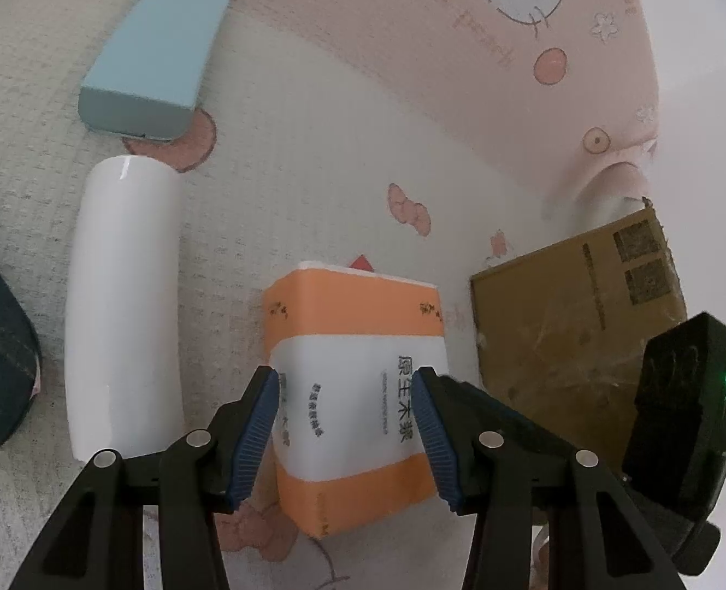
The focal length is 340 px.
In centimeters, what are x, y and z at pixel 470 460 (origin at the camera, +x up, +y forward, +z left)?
(-4.2, 7.5, -2.8)

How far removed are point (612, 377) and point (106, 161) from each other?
1.044 feet

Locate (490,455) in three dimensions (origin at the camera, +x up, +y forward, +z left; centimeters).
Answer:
(-4.0, 7.3, -3.2)

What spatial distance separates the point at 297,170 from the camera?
0.663 ft

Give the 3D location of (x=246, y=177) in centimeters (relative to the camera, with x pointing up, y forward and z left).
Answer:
(6.7, 17.5, 6.6)

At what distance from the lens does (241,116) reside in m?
0.180

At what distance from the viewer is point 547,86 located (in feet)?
1.170

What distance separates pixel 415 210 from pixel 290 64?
0.165m

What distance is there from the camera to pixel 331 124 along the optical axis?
9.21 inches

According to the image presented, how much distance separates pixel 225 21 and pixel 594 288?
14.11 inches

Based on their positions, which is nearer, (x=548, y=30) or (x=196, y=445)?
(x=196, y=445)

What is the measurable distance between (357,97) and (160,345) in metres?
0.267

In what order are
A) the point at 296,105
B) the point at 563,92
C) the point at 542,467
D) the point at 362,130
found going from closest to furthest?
1. the point at 542,467
2. the point at 296,105
3. the point at 362,130
4. the point at 563,92

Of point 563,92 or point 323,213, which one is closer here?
point 323,213

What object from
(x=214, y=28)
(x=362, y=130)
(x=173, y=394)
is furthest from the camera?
(x=362, y=130)

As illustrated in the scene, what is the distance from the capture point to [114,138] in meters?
0.117

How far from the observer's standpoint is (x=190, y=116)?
126 mm

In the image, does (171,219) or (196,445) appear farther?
(171,219)

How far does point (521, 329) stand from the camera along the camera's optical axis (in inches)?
10.46

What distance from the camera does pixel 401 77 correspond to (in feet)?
0.970

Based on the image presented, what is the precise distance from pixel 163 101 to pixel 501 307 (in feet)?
0.954

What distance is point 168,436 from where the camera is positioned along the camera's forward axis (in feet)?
0.290

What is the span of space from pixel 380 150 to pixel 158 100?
19.5 cm
